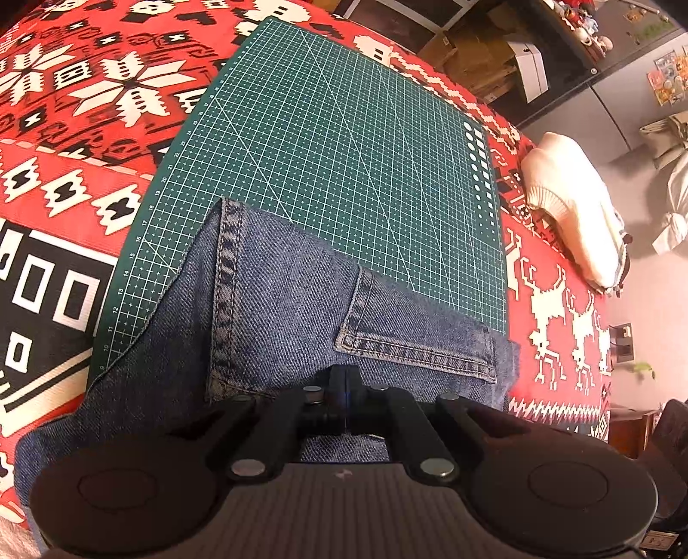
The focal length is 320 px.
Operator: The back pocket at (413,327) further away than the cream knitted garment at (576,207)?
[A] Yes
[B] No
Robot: B
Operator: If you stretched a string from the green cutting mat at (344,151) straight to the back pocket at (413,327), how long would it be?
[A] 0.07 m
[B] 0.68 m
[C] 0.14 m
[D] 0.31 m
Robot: C
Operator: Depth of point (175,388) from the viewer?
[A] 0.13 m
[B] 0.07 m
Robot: A
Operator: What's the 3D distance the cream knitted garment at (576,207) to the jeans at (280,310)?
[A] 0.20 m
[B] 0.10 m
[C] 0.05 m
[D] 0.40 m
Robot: D
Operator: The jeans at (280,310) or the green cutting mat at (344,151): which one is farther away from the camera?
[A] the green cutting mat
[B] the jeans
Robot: A
